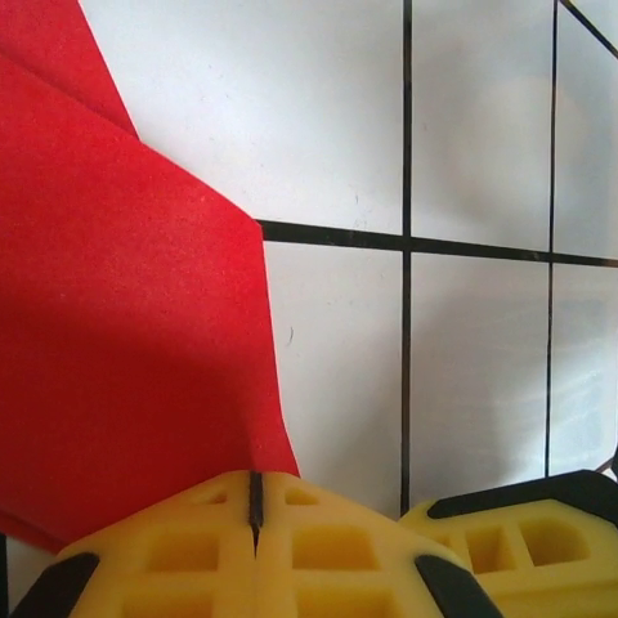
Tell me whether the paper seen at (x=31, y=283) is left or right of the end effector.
Left.
